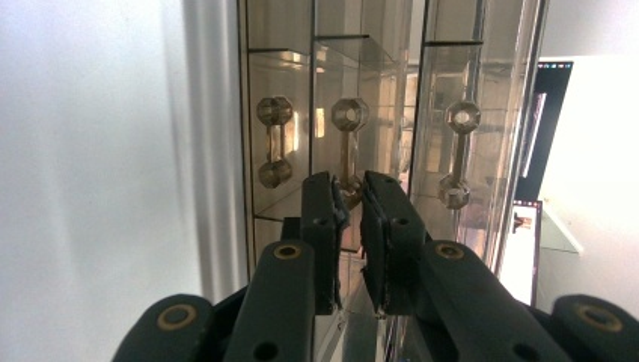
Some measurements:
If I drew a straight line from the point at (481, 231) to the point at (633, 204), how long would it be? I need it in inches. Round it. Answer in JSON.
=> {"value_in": 103}
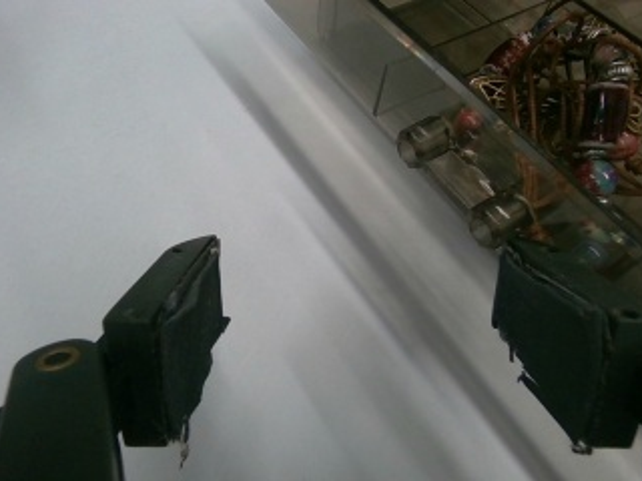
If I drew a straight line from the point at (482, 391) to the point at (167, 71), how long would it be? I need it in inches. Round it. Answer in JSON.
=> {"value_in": 7}
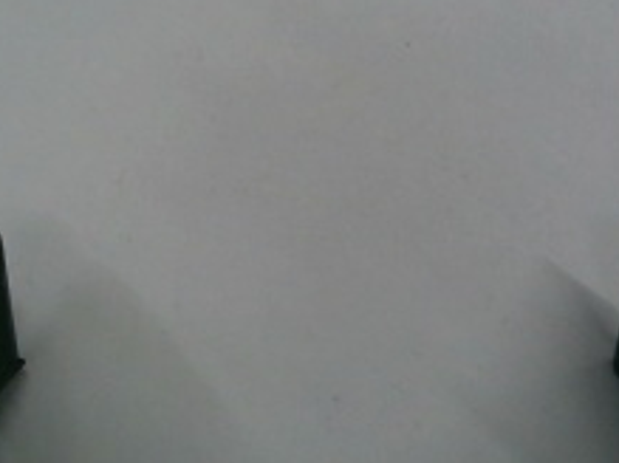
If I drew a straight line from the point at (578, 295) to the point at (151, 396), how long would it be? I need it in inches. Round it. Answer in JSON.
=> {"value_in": 3}
